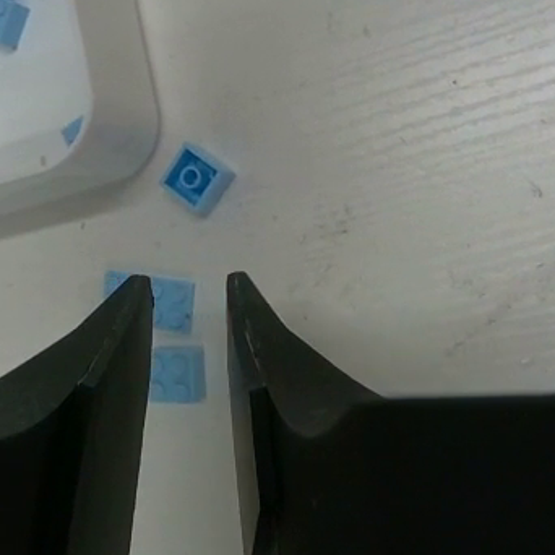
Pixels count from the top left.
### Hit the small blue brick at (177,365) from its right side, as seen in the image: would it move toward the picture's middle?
no

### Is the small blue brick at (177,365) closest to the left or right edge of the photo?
left

